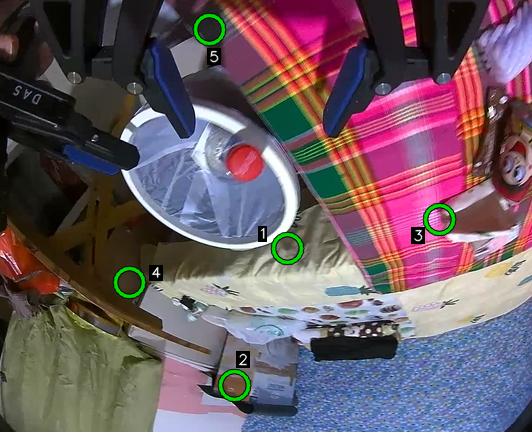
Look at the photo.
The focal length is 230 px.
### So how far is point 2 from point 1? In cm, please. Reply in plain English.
A straight line from point 2 to point 1 would be 92.6 cm long.

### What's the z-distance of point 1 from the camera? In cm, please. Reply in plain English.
Seen from the camera, point 1 lies at a depth of 61.5 cm.

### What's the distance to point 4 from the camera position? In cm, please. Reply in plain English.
The distance from the camera to point 4 is 96.2 cm.

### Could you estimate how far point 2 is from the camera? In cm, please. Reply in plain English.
From where the picture was taken, point 2 is about 96.6 cm away.

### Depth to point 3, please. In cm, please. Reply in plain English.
The distance between the lens and point 3 is 21.4 cm.

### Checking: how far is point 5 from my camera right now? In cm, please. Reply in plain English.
Looking through the camera, point 5 is about 12.2 cm away.

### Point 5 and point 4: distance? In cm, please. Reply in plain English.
In the real scene, point 5 and point 4 are separated by 116.0 cm, point to point.

